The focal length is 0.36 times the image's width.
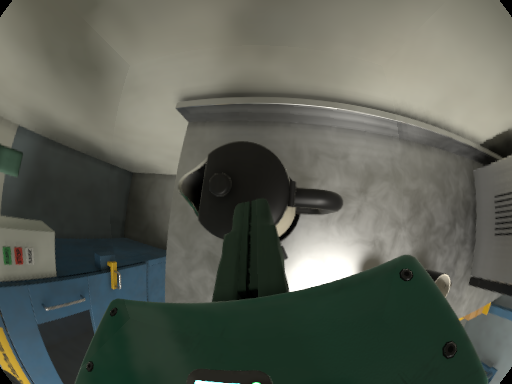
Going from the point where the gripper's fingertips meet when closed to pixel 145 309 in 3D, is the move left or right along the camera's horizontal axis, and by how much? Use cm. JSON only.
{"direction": "left", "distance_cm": 3.5}

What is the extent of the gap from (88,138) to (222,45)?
3.075 ft

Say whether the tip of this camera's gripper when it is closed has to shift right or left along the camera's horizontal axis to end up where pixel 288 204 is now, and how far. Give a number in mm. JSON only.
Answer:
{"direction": "right", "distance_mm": 36}

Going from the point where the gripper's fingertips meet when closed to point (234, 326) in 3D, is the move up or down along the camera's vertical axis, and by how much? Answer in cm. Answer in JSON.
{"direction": "down", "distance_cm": 2.6}

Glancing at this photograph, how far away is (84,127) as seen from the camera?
55.3cm

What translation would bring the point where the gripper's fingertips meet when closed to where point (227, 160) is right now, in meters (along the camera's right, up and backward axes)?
(-0.032, 0.043, -0.064)

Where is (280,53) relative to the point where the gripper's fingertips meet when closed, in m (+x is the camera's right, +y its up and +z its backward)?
(0.044, 0.249, -0.117)

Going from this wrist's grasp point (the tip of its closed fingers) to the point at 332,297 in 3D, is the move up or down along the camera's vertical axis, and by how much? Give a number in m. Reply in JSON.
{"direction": "down", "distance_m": 0.019}

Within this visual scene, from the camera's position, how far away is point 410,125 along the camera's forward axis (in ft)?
1.056

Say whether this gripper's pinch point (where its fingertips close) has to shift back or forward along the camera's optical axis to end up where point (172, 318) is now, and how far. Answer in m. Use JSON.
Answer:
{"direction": "back", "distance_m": 0.104}

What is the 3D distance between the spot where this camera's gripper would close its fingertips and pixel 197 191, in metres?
0.130

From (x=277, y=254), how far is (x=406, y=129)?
1.612ft

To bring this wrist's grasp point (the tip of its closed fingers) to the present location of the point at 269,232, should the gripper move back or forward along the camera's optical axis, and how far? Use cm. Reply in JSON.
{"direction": "back", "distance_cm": 5.8}

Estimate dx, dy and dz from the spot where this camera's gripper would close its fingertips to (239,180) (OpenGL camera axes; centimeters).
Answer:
(-1.7, 2.0, -5.6)

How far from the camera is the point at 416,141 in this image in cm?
37.7

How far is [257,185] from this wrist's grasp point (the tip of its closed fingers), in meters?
0.055

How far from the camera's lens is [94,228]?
3.588 feet

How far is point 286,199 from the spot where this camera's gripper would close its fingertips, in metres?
0.062

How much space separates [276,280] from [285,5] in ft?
1.012

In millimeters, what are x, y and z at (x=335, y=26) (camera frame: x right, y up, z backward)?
(118, 246, -182)
